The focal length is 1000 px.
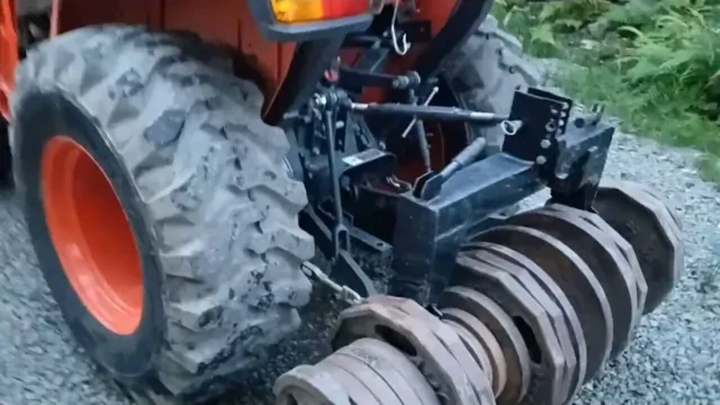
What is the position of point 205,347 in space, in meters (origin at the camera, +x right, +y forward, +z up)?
(-0.32, 2.08, -0.30)

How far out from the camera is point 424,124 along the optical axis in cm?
294

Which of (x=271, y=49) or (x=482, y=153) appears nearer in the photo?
(x=271, y=49)

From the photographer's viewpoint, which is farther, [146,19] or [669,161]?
[669,161]

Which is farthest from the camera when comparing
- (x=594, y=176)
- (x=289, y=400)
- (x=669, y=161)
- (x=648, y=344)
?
(x=669, y=161)

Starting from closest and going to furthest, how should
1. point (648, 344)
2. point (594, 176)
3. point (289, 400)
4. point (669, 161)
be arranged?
point (289, 400)
point (594, 176)
point (648, 344)
point (669, 161)

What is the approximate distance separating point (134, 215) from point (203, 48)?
1.25 ft

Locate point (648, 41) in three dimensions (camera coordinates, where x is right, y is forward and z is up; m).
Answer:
(1.64, 5.67, 0.92)

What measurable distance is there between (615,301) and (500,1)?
433cm

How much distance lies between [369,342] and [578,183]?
2.23 feet

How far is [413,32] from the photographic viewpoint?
2.65 metres

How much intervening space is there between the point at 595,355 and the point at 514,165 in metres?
0.48

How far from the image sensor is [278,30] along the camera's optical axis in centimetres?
177

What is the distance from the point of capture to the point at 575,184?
232 centimetres

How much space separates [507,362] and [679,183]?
2.32 metres

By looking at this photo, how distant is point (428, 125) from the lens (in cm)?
296

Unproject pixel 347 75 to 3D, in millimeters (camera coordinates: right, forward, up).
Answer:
(-31, 2473, 316)

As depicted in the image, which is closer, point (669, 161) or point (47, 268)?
point (47, 268)

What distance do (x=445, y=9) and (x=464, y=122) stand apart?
1.06ft

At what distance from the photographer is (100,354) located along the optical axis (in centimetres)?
241

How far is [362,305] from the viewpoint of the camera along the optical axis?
2008 mm

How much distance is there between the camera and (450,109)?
254 centimetres

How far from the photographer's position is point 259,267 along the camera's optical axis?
204 centimetres
